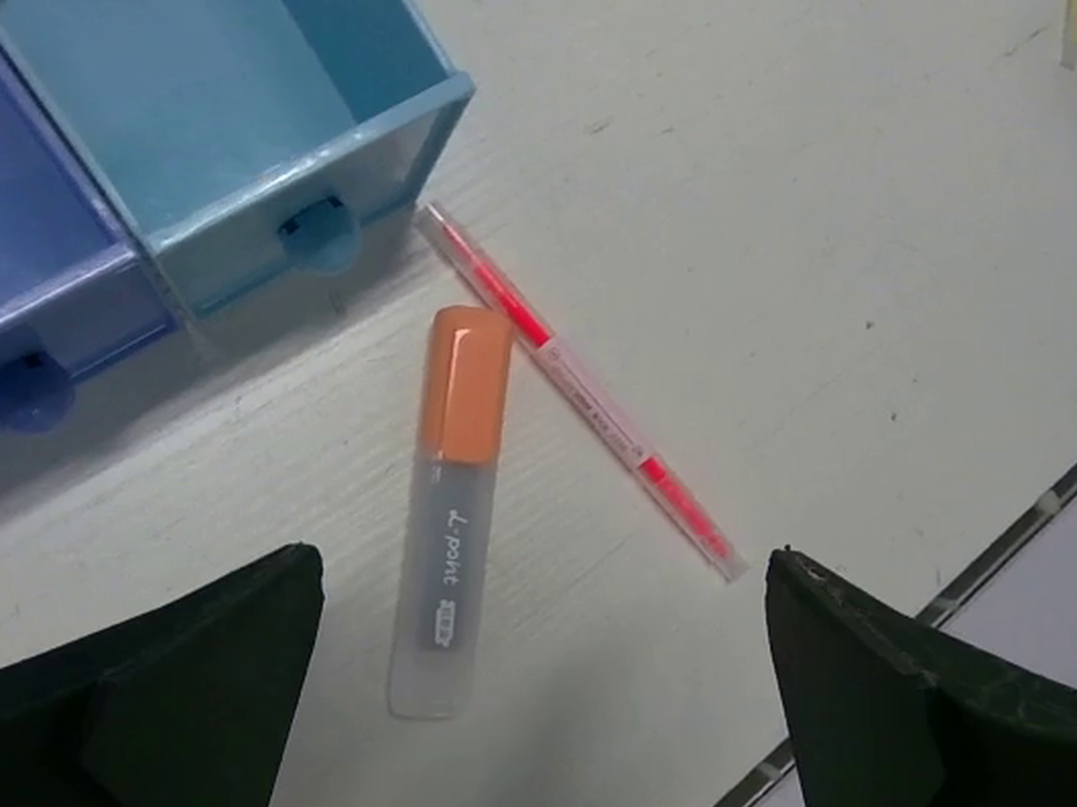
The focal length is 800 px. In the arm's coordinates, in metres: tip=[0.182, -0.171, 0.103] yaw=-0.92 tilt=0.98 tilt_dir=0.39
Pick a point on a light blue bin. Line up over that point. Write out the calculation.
Light blue bin: at (255, 118)
Going straight down, the gripper lands at: (446, 547)
Gap right in the image ≈ -0.053 m
Gap up in the image ≈ 0.118 m
Image right, in the arm's axes = (cos(yaw), sin(yaw)) = (cos(-0.92), sin(-0.92)) = (0.606, -0.796)
Image up, in the arm's axes = (-sin(yaw), cos(yaw)) = (0.796, 0.606)
Move = gap right · image right + gap up · image up = -0.053 · (0.606, -0.796) + 0.118 · (0.796, 0.606) = (0.062, 0.114) m
Goal = tip + move = (0.182, -0.171) + (0.062, 0.114) = (0.244, -0.057) m
Distance to move = √(0.062² + 0.114²) = 0.130 m
Lined up before moving (within 0.02 m)? 0.130 ≥ 0.02, so no
